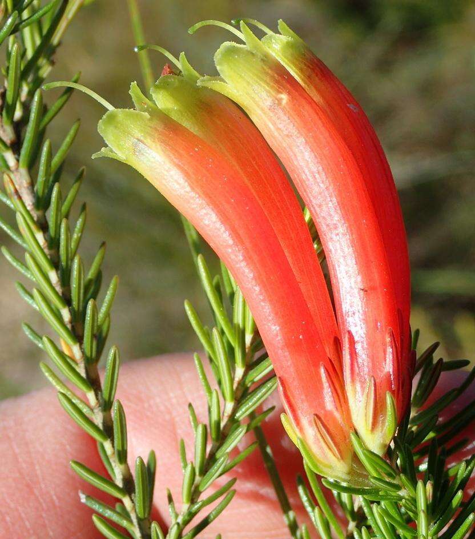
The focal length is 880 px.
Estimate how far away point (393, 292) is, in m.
0.054
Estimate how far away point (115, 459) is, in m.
0.060
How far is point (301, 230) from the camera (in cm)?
5.5
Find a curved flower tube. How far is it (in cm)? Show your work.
Position in the image: (335, 225)
Opposite edges: (242, 23), (400, 417)
Apparent size = sqrt((400 - 242)^2 + (417 - 23)^2) = 424 px
Actual size ≈ 2.6 cm
Distance = focal length * actual size / apparent size = 880 * 2.6 / 424 = 5.4 cm
